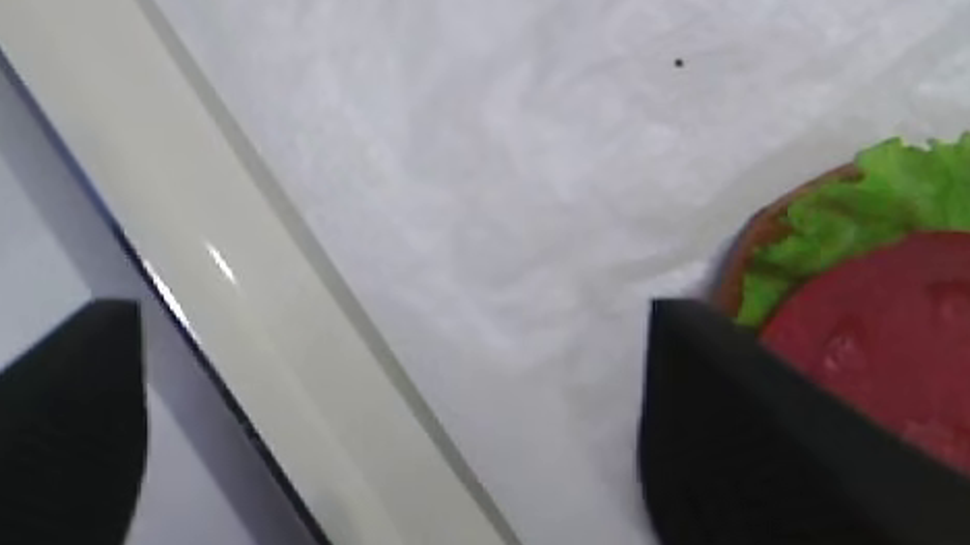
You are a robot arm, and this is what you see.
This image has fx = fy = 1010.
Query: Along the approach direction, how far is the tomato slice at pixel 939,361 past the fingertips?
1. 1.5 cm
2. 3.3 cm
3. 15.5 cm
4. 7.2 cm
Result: 4
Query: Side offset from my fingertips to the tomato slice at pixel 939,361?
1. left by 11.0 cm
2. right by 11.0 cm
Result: 2
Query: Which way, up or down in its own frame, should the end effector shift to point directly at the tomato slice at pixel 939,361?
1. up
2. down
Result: 2
